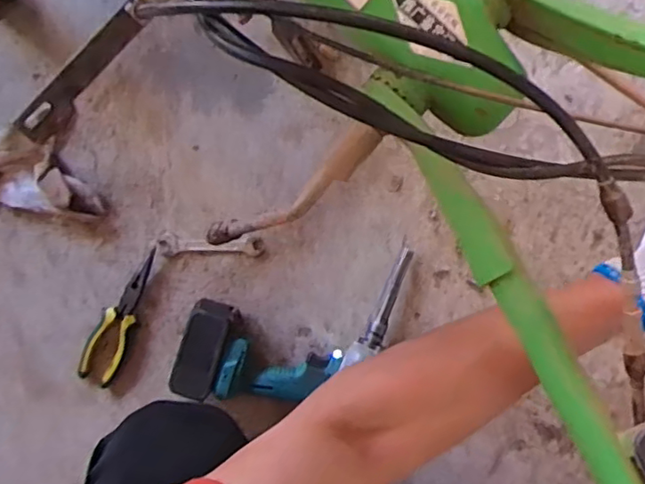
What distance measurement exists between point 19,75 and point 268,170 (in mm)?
322

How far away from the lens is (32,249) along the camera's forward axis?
760mm

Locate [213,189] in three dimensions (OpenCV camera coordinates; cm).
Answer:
(-13.7, -6.5, 77.2)

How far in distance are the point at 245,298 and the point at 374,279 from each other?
165 mm

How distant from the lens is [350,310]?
2.554 ft

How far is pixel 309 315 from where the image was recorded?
784mm

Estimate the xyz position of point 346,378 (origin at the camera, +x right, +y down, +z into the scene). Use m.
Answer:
(0.017, 0.094, 0.425)

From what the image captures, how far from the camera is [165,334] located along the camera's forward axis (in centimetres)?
78.2

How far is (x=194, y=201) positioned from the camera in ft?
2.518

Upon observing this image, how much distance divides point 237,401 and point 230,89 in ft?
1.250

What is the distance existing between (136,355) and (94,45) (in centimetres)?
38.0

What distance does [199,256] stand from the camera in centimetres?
78.0

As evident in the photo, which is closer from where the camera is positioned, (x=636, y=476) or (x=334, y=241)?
(x=636, y=476)

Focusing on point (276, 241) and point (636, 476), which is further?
point (276, 241)

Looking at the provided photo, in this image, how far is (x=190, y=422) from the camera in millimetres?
417

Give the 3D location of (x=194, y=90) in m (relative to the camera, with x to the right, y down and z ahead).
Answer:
(-0.160, -0.190, 0.771)

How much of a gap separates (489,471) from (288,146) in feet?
1.594

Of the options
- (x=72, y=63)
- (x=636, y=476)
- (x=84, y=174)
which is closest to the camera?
(x=636, y=476)

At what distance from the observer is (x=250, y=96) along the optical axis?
0.773 m

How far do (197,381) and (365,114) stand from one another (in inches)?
19.74

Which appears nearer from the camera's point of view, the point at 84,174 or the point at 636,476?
the point at 636,476

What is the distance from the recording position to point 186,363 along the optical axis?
2.302ft

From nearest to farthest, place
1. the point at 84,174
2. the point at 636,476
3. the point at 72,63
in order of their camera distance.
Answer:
the point at 636,476 → the point at 72,63 → the point at 84,174
